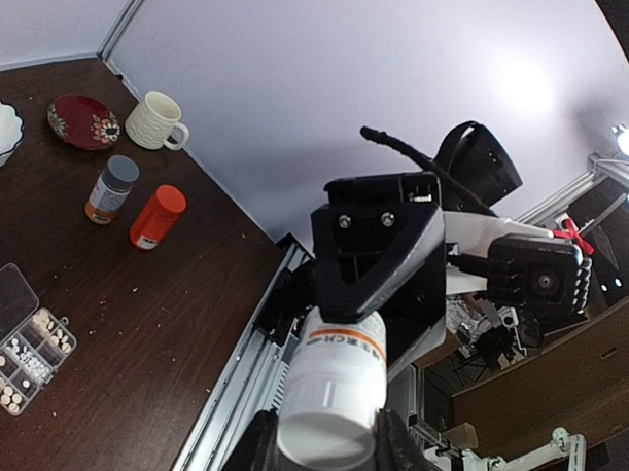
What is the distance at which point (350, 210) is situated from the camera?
0.561ft

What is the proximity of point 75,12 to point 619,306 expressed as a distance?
11.425ft

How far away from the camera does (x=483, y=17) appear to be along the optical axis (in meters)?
0.554

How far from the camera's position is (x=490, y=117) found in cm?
64.2

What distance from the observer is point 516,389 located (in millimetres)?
2367

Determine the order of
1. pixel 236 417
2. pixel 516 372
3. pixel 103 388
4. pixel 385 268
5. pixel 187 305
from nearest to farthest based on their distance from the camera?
pixel 385 268
pixel 103 388
pixel 236 417
pixel 187 305
pixel 516 372

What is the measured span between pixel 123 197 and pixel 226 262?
255 mm

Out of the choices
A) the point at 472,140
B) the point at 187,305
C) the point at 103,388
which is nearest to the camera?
the point at 472,140

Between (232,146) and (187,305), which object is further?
(232,146)

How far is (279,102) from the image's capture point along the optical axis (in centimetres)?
73.0

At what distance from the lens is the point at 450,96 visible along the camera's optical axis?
64.6cm

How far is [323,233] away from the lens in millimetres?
165

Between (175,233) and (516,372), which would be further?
(516,372)

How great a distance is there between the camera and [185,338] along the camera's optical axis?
48.7cm

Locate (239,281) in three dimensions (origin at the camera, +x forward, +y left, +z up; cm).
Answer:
(65.2, 14.5, -8.7)

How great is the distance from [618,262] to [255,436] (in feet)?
16.613

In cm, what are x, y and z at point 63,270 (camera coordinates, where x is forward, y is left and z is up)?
(38.9, 34.5, -4.5)

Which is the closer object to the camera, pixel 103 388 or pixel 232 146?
pixel 103 388

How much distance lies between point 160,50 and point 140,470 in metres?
0.861

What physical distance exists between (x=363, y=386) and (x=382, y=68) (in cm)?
69.6

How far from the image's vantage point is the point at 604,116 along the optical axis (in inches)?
22.02

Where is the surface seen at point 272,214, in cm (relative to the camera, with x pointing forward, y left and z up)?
(85.3, 10.4, 5.2)

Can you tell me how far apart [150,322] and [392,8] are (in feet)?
2.366
